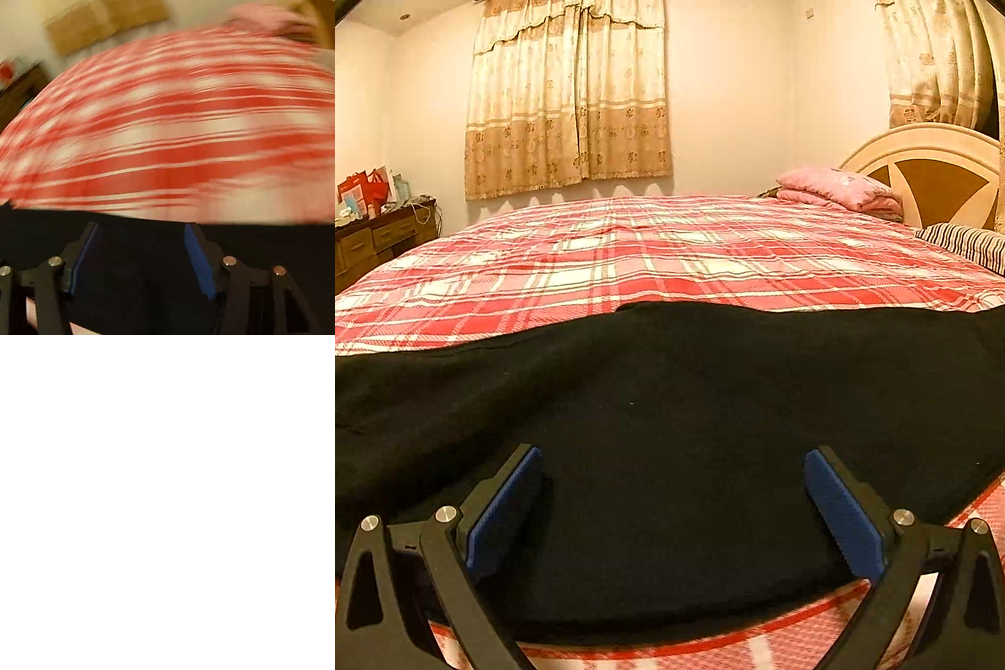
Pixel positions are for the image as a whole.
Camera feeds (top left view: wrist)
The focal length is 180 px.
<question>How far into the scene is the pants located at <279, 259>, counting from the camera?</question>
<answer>Approx. 12.3cm</answer>
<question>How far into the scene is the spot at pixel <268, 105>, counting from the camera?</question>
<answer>Approx. 30.5cm</answer>
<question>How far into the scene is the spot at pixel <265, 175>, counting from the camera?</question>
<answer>Approx. 19.6cm</answer>
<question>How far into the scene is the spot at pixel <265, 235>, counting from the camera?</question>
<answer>Approx. 15.0cm</answer>
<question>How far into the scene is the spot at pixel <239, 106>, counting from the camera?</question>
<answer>Approx. 32.0cm</answer>
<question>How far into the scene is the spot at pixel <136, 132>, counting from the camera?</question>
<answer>Approx. 33.1cm</answer>
